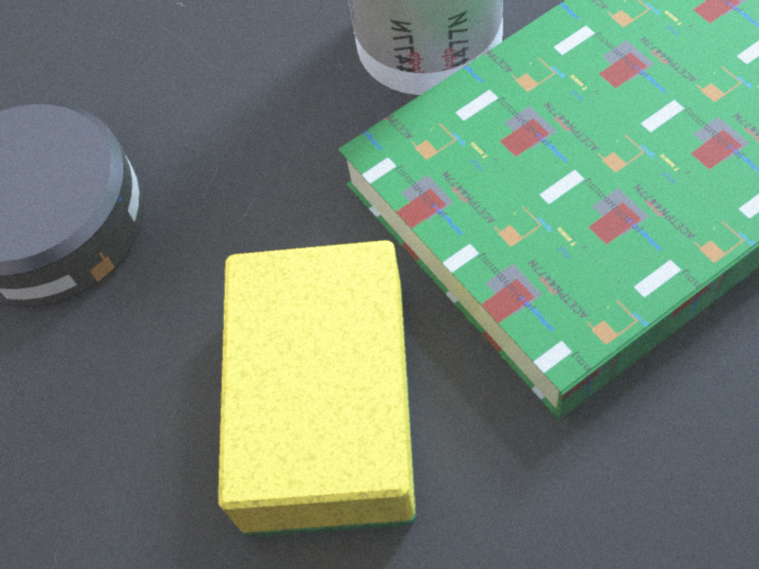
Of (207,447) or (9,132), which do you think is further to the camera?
(9,132)

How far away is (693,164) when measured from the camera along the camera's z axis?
1.307ft

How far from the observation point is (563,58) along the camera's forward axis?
430 mm

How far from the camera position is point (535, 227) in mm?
392

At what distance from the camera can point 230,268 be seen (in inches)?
15.04

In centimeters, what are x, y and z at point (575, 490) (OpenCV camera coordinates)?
(7.1, 7.4, 36.9)

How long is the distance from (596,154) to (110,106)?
0.737 ft

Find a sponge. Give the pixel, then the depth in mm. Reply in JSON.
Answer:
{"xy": [315, 392], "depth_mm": 355}

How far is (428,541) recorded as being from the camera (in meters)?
0.365

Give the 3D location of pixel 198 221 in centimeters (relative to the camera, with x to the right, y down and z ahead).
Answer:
(-7.8, -2.7, 44.1)

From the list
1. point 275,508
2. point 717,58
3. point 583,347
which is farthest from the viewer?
point 717,58

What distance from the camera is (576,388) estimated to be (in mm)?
365

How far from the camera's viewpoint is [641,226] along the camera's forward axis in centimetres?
38.8

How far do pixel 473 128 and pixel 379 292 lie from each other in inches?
3.53

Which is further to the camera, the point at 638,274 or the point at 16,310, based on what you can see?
the point at 16,310

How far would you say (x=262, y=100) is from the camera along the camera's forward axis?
0.469 m

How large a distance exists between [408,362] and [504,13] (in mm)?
182

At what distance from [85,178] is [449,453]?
0.182 meters
